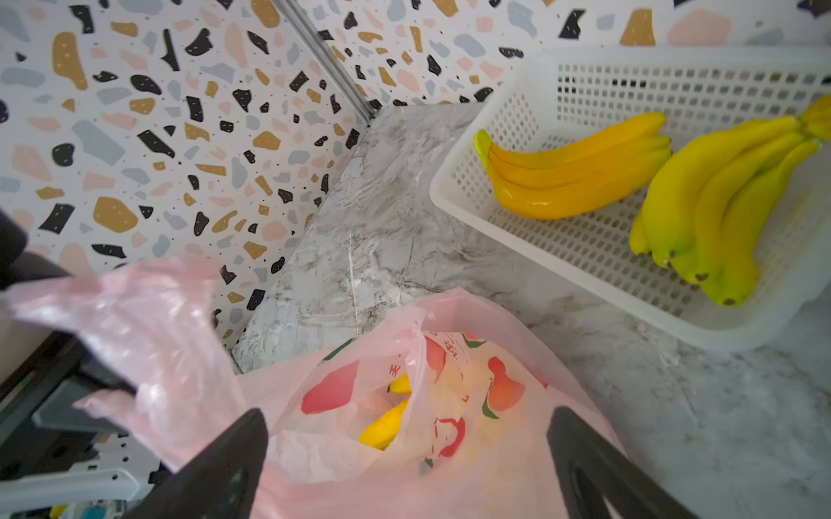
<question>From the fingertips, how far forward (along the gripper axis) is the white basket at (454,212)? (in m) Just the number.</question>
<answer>0.299</answer>
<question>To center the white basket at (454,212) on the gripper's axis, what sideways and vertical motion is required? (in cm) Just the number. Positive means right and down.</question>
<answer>5.5, 3.1</answer>
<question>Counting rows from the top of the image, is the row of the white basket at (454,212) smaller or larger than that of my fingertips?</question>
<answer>smaller</answer>
